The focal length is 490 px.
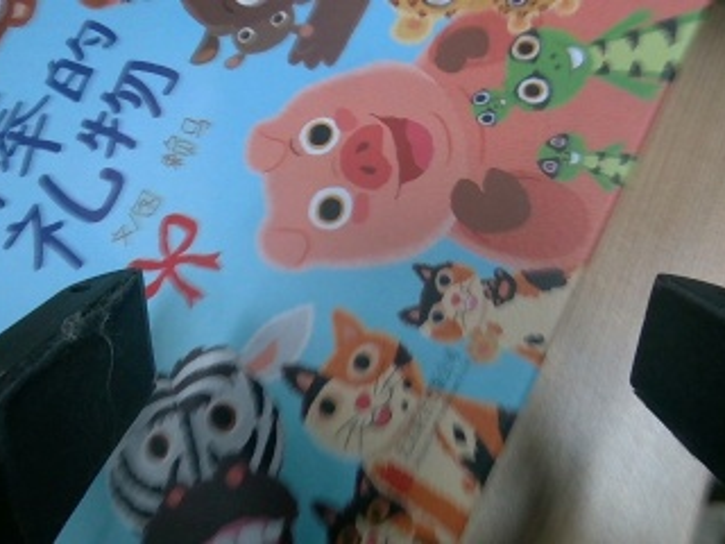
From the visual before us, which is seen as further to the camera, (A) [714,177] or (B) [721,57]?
(B) [721,57]

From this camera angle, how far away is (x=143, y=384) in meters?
0.080

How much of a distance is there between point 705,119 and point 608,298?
8.2cm

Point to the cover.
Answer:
[320,171]

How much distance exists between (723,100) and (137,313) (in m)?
0.204

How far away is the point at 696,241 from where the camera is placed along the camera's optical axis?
0.507ft

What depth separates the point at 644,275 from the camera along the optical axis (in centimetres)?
15.1

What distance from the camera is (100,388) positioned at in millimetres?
68

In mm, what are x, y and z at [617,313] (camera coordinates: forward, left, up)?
(145, -74, -12)

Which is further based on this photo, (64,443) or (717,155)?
(717,155)

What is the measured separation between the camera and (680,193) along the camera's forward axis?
6.42 inches

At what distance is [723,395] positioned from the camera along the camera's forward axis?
0.225ft

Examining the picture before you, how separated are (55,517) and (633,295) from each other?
0.491ft

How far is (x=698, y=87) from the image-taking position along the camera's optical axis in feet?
0.597

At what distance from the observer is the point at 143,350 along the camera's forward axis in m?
0.081

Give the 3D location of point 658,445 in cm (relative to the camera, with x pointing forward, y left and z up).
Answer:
(12.8, -7.6, -4.5)

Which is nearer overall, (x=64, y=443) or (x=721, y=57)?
(x=64, y=443)

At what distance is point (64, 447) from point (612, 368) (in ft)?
0.435
